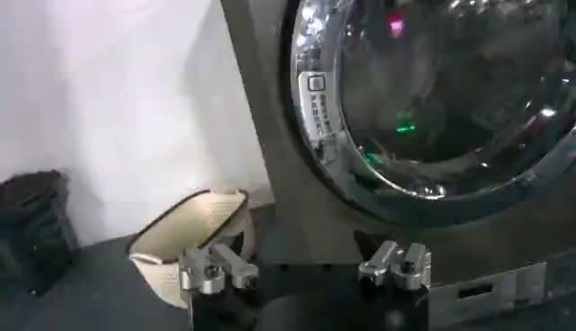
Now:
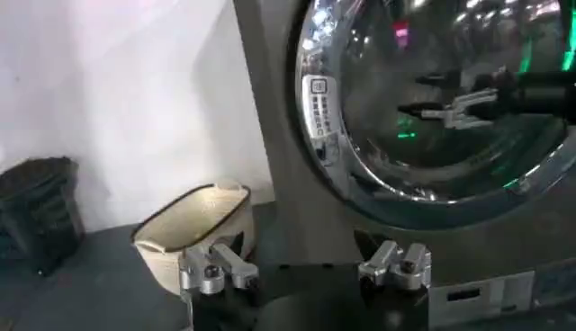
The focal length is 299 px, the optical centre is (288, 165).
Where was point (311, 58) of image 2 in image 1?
[305, 55]
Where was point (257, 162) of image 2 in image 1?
[254, 164]
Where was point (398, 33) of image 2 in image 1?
[392, 25]
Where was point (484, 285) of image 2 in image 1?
[496, 280]
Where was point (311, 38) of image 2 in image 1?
[305, 32]
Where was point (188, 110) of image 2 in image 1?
[179, 115]
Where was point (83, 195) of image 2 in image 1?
[75, 208]
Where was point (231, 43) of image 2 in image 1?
[220, 44]
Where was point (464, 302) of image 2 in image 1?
[476, 298]
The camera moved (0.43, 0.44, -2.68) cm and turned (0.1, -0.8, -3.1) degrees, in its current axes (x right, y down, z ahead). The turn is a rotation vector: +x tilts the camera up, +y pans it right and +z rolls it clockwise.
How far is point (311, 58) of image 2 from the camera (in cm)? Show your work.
Match in image 1: (305, 55)
Lens distortion: small
With the camera's turn undone = (305, 55) rotated by (-0.1, 0.8, 3.1) degrees = (315, 57)
Disparity in x = 315 - 311 = 4 px, too small to triangulate
Depth ≈ 42.9 cm
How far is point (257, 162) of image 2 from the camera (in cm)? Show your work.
Match in image 1: (254, 164)
Lens distortion: small
With the camera's turn undone = (254, 164) rotated by (-0.1, 0.8, 3.1) degrees = (258, 163)
Disparity in x = 258 - 257 = 1 px, too small to triangulate
Depth ≈ 108.1 cm
